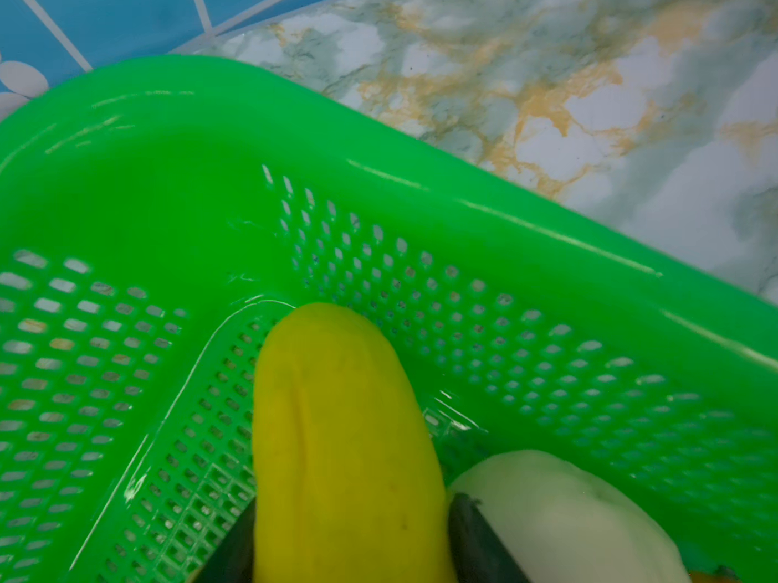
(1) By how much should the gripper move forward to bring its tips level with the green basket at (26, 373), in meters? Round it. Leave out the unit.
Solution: 0.03
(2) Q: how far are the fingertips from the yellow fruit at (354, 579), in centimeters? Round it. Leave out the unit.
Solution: 3
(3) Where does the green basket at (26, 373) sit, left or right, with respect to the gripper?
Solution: left
